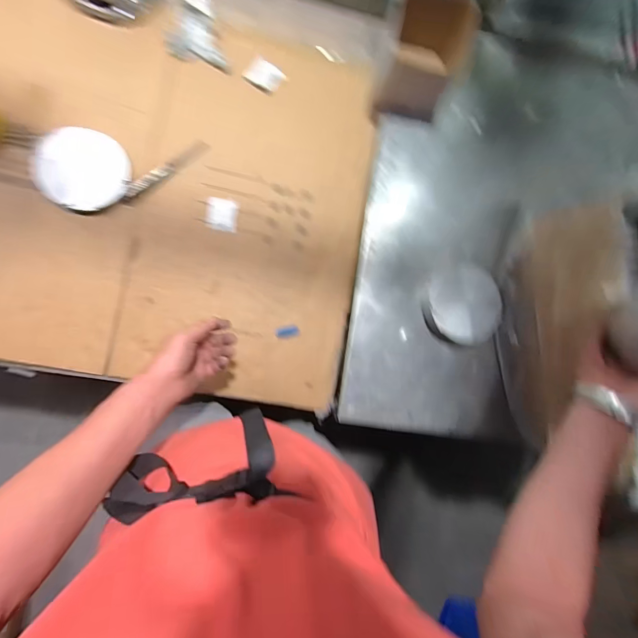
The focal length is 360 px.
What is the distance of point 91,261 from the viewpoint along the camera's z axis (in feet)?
2.054

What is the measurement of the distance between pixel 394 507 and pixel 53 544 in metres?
1.301

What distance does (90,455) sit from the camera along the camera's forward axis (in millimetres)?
360

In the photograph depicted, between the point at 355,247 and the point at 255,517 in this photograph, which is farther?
the point at 355,247

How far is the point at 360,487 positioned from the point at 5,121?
0.815 m

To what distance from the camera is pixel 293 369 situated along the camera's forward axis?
2.249 ft

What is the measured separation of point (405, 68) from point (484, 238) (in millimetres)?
324

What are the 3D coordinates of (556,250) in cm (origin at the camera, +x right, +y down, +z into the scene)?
(37.8, -10.8, 57.1)

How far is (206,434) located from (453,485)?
3.870 feet

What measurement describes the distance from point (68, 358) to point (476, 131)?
83.8cm

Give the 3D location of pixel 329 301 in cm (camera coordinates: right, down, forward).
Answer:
(1.9, -3.3, 68.6)

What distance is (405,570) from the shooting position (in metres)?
1.327

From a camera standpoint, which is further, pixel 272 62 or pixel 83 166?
pixel 272 62

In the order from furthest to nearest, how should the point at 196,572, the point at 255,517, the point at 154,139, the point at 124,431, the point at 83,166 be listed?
the point at 154,139, the point at 83,166, the point at 124,431, the point at 255,517, the point at 196,572

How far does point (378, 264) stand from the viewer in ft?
2.236

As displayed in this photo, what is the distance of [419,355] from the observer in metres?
0.691

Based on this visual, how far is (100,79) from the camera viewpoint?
2.093ft

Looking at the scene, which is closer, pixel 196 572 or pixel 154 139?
pixel 196 572

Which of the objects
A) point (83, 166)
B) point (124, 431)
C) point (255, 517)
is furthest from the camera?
point (83, 166)

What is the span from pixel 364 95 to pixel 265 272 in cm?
37.7

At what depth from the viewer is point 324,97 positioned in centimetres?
67.3

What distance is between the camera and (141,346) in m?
0.634

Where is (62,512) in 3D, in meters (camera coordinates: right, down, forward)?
(-0.236, 0.178, 0.331)
